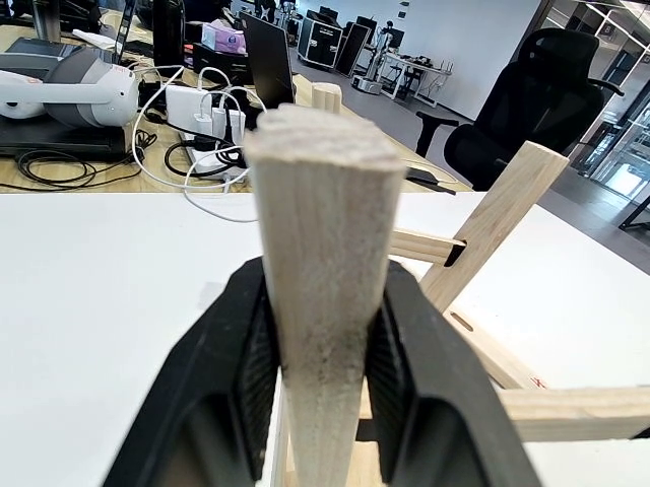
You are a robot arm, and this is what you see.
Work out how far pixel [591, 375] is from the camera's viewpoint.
about 0.405 m
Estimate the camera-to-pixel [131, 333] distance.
about 0.280 m
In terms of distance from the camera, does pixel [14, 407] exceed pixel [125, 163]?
no
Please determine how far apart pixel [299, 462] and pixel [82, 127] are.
about 0.603 m
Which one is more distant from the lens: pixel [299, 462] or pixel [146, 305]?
pixel [146, 305]
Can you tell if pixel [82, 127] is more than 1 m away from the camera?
no
